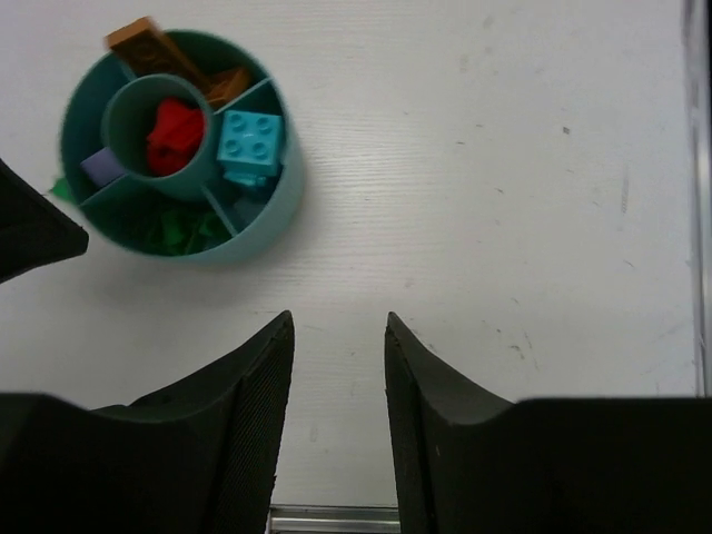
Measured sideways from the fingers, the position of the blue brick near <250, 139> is six centimetres left.
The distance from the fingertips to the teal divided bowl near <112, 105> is twenty centimetres.
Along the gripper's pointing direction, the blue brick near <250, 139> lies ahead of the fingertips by fourteen centimetres.
